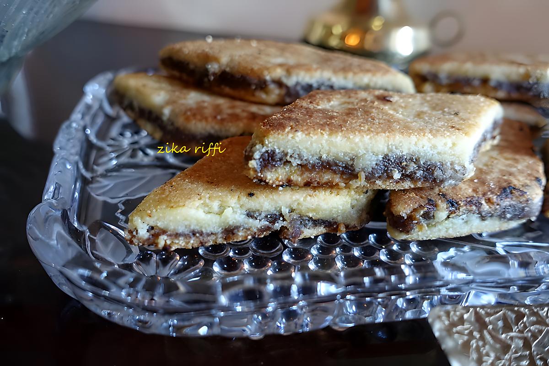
Question: what length is the golden brown cookie crust at column 373, row 140
[meters]
Answer: 0.068 metres.

Question: The metal handle: how wide, in meters?
Answer: 0.019 metres.

Question: what is distance between the golden brown cookie crust at column 373, row 140 and the metal handle at column 450, row 39
[meters]
Answer: 0.218 metres.

Question: Pick the nearer of the golden brown cookie crust at column 373, row 140 and the metal handle.
Answer: The golden brown cookie crust.

